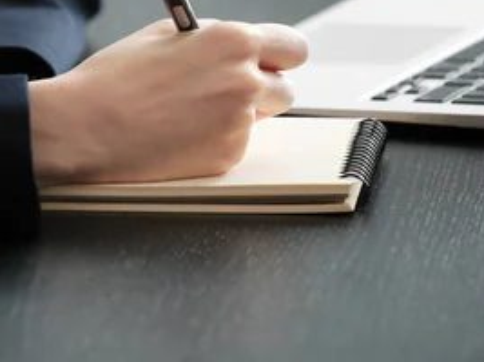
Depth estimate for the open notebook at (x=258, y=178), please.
1208 mm or so.
